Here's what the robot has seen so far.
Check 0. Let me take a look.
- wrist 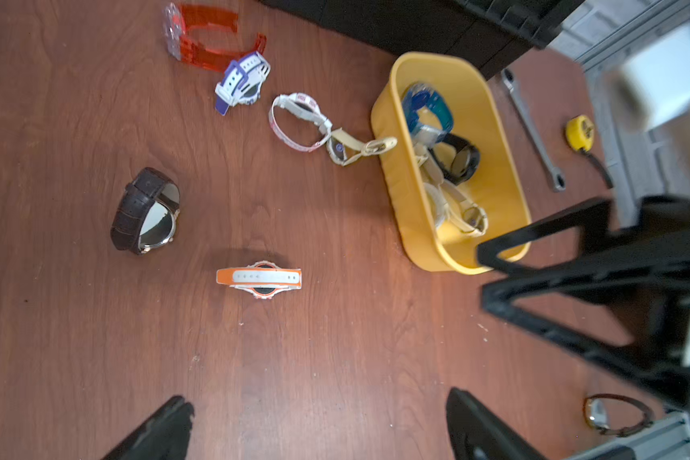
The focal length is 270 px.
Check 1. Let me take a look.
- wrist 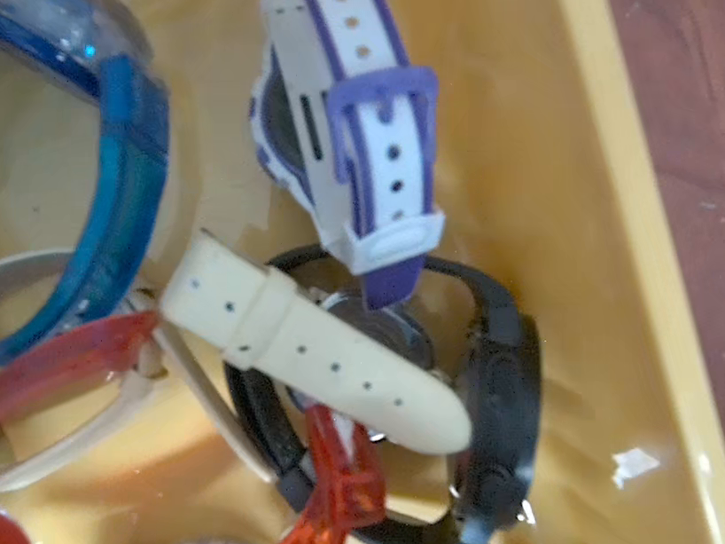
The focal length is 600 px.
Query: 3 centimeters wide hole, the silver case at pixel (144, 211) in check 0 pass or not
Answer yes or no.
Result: No
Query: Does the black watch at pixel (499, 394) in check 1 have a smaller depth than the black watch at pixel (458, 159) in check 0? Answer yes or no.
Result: Yes
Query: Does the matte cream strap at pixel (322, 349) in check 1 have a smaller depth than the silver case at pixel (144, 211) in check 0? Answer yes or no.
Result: Yes
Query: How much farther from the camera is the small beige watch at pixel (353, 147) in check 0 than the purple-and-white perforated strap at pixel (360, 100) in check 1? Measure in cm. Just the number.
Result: 21.0
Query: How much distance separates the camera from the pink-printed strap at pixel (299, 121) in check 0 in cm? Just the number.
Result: 31.4
